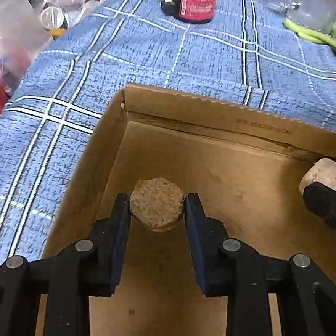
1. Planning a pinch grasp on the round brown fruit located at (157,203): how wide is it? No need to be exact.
About 0.03 m across.
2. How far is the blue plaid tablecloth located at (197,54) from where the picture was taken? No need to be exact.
It's roughly 0.23 m from the lens.
